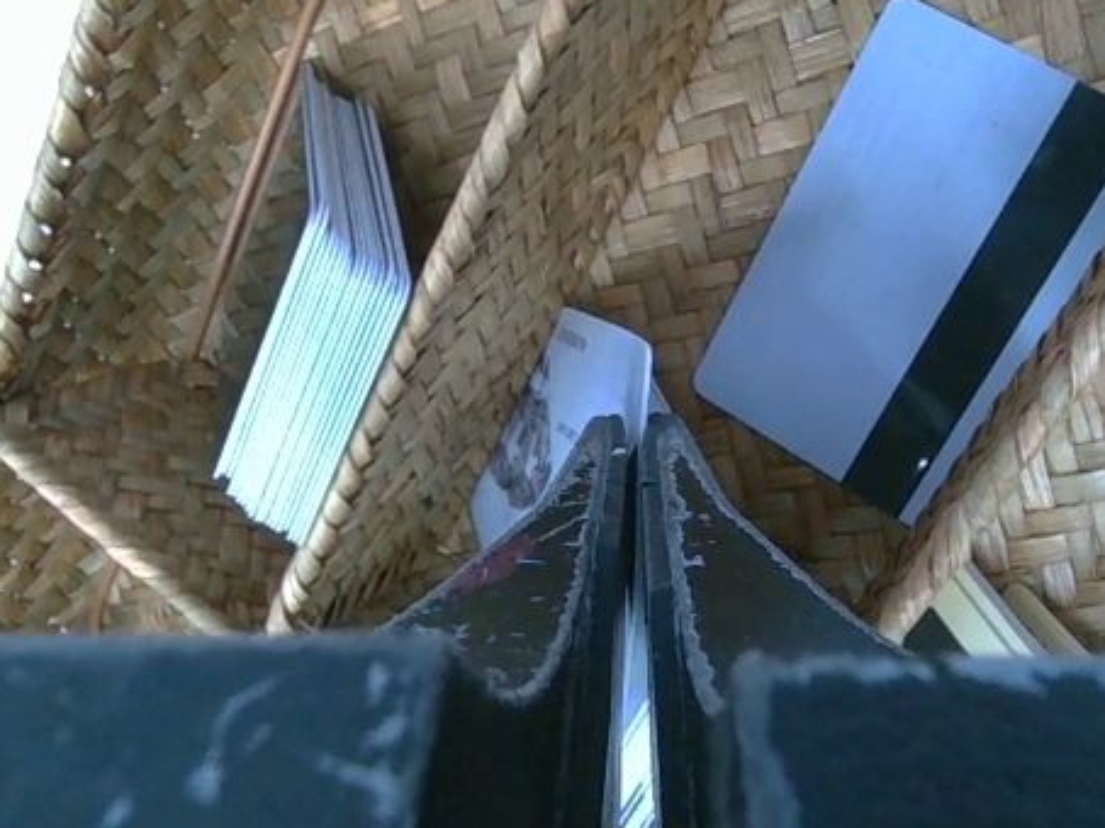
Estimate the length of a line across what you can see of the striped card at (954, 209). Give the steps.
Actual size ≈ 8.4 cm
Opposite edges: (820, 468), (1034, 58)
Apparent size = √((1034 − 820)² + (468 − 58)²) = 462 px
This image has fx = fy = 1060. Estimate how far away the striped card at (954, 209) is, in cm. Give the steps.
Depth = focal length × actual size ÷ apparent size = 1060 × 8.4 ÷ 462 = 19.3 cm
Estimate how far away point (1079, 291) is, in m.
0.172
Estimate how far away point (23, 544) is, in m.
0.247
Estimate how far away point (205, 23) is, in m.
0.206
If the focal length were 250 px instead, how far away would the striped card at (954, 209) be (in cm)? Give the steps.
Depth = focal length × actual size ÷ apparent size = 250 × 8.4 ÷ 462 = 4.5 cm
